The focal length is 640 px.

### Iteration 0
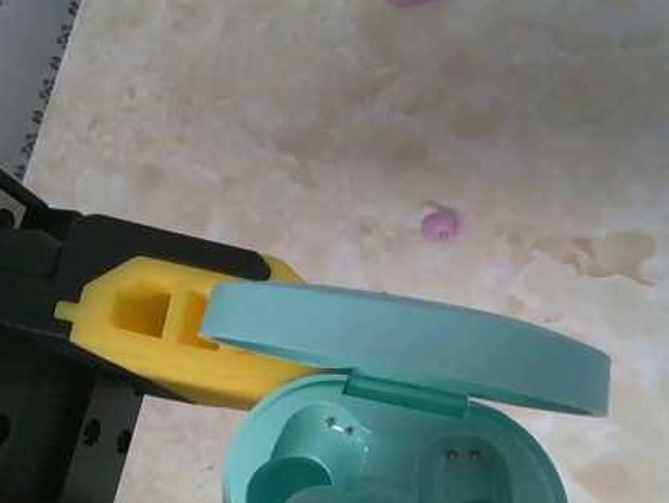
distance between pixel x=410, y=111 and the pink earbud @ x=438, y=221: 0.083 metres
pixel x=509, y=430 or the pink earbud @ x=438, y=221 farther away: The pink earbud @ x=438, y=221

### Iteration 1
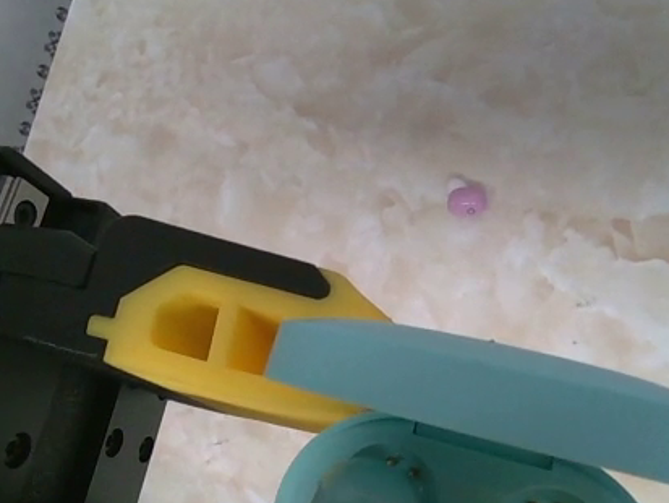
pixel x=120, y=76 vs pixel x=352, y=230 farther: Pixel x=120, y=76
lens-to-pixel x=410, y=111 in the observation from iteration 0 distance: 0.417 metres
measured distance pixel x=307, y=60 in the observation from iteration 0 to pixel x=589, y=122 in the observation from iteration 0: 0.202 metres
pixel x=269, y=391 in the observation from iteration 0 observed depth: 0.121 metres
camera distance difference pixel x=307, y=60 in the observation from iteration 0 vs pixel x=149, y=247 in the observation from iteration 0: 0.345 metres
